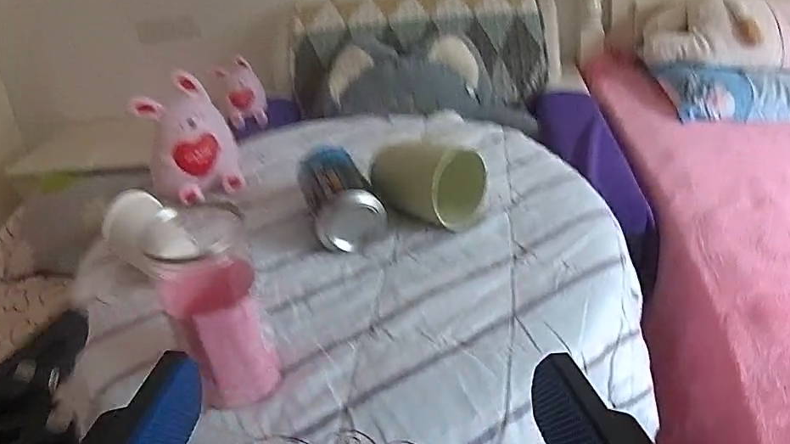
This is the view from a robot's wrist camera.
closer: the drink can at pixel 348,215 or the pink plush toy at pixel 197,150:
the drink can
the green cup at pixel 438,184 width across:
2.8 in
d(the green cup at pixel 438,184, the pink plush toy at pixel 197,150):
11.6 in
the green cup at pixel 438,184 estimated length:
4.5 in
